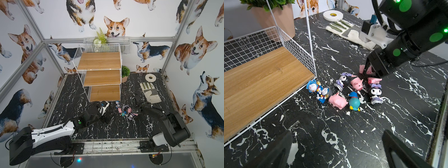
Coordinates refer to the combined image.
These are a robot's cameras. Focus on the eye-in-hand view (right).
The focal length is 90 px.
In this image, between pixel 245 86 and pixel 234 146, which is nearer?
pixel 234 146

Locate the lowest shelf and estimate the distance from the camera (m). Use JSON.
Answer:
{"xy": [249, 81], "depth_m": 0.268}

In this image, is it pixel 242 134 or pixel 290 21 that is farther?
pixel 290 21

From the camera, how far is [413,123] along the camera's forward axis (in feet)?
0.820

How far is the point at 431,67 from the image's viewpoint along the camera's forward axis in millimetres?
380

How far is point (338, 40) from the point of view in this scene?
43.4 cm

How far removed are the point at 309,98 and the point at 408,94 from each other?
0.307m

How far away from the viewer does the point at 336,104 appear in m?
0.244

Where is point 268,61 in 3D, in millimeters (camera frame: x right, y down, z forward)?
(-221, -71, 314)

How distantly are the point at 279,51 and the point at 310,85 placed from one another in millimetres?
198

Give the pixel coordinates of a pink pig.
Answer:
(361, 68)

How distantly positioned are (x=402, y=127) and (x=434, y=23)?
0.219m

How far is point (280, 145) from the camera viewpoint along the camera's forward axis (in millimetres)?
76

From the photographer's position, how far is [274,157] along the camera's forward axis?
0.231ft

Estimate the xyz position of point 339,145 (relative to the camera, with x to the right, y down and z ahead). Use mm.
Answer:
(9, 128, 212)

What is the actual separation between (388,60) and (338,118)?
179 millimetres

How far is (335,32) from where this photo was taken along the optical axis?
45.4cm

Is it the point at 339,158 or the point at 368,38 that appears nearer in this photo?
the point at 339,158

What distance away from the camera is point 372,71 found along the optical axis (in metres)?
0.283
